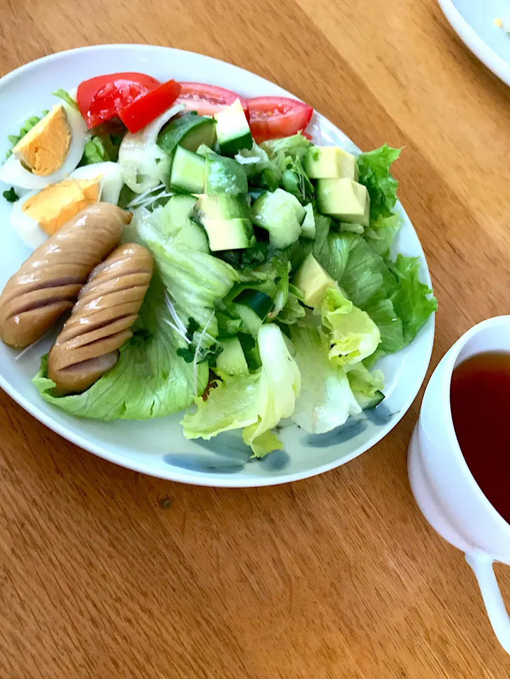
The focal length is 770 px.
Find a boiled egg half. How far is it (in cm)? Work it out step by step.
Position in the image: (65, 201)
Edges: (14, 230), (120, 170)
Size in pixels = √((120 - 14)² + (230 - 170)²) = 122 px
True size ≈ 5.8 cm
Depth = focal length · true size / size in pixels = 770 · 5.8 / 122 = 36.6 cm
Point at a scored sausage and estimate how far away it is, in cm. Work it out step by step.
Position in the image: (101, 319)
Edges: (60, 392), (141, 246)
Size in pixels = √((141 - 60)² + (392 - 246)²) = 167 px
True size ≈ 7.4 cm
Depth = focal length · true size / size in pixels = 770 · 7.4 / 167 = 34.1 cm
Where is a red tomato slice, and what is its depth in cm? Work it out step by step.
Position in the image: (111, 95)
Edges: (79, 108), (155, 78)
Size in pixels = √((155 - 79)² + (108 - 78)²) = 82 px
True size ≈ 4.0 cm
Depth = focal length · true size / size in pixels = 770 · 4.0 / 82 = 37.6 cm
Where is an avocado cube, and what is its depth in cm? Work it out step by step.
Position in the image: (330, 164)
Edges: (305, 159), (357, 167)
Size in pixels = √((357 - 305)² + (167 - 159)²) = 53 px
True size ≈ 2.6 cm
Depth = focal length · true size / size in pixels = 770 · 2.6 / 53 = 37.8 cm
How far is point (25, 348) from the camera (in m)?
0.34
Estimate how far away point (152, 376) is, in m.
0.36
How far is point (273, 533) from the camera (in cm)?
34.6
